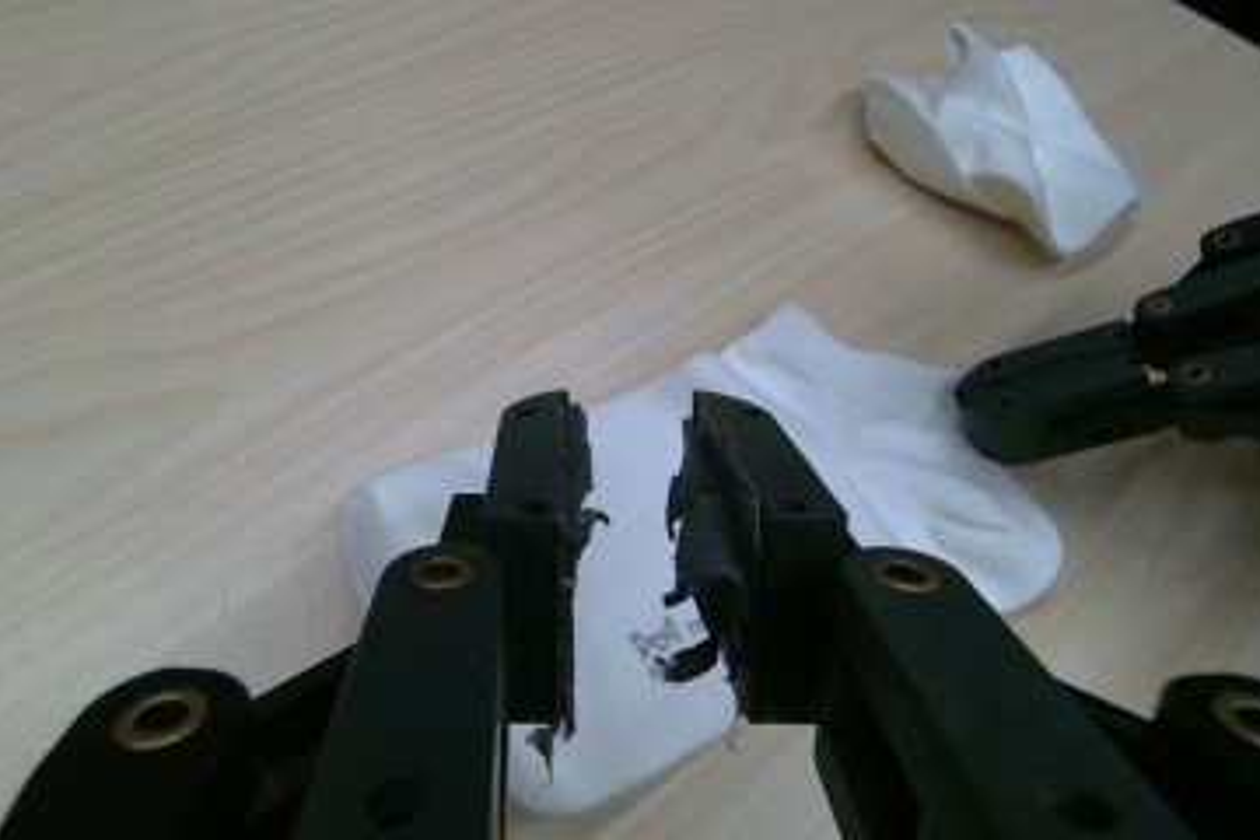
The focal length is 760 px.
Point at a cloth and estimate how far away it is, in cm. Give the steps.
Pixel: (981, 131)
Endpoints: (939, 78), (1089, 244)
Span in pixels = sqrt((1089 - 939)^2 + (244 - 78)^2) = 224 px
Actual span ≈ 7.8 cm
Depth = focal length * actual span / span in pixels = 760 * 7.8 / 224 = 26.5 cm
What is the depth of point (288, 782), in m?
0.06
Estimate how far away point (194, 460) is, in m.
0.17
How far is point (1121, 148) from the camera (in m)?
0.31
